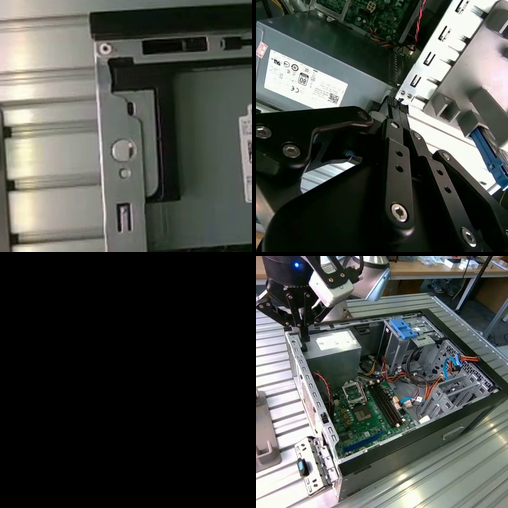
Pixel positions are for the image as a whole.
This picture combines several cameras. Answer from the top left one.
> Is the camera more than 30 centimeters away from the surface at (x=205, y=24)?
no
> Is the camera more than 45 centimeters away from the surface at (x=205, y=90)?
no
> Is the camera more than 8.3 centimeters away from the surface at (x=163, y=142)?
yes
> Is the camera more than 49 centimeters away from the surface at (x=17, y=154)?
no
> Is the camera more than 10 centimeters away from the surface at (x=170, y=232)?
yes
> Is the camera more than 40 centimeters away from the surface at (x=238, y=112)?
no
